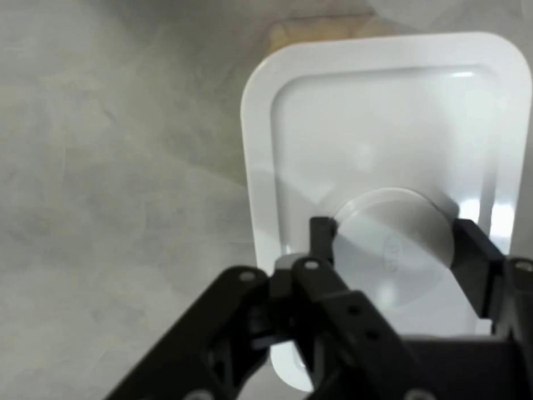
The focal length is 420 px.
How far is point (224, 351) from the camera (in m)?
0.092
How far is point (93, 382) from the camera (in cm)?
43.4
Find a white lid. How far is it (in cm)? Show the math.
Pixel: (385, 118)
Endpoints: (248, 184), (519, 184)
Apparent size = 519 - 248 = 271 px
Real size ~ 11.8 cm
Depth = focal length * real size / apparent size = 420 * 11.8 / 271 = 18.3 cm
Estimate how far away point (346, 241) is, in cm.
17.9
